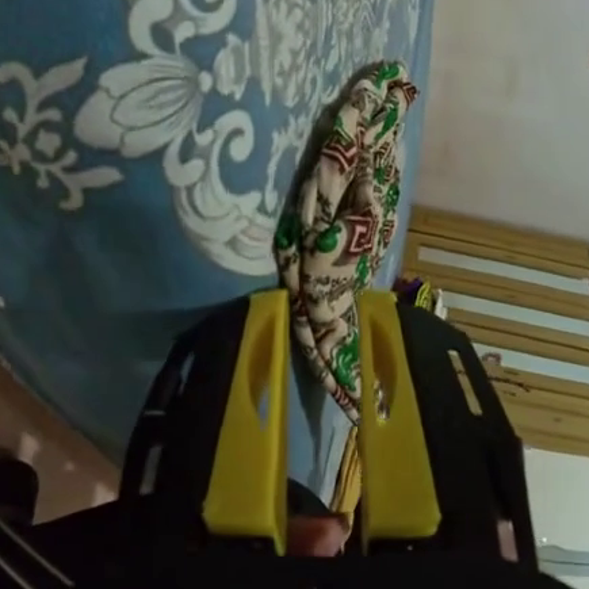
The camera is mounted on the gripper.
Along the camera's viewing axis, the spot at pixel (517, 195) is 11.9 feet out.
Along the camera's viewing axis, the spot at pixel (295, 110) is 0.9 feet out.
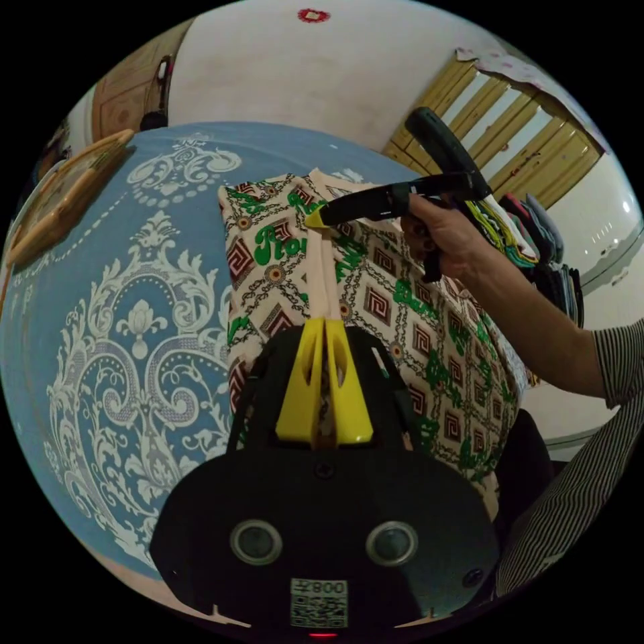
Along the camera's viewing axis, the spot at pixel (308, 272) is 1.0 feet out.
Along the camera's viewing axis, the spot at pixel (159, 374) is 0.6 feet out.
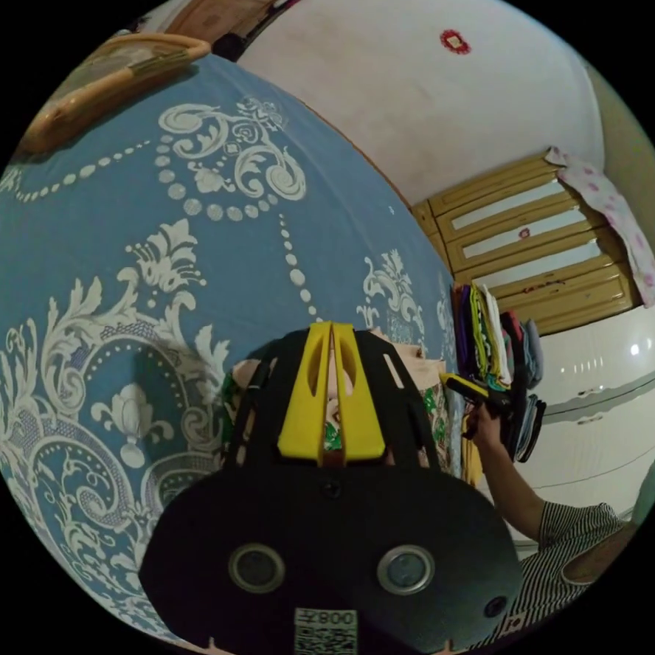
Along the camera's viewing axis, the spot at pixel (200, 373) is 0.7 feet out.
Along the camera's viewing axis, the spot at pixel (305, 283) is 1.2 feet out.
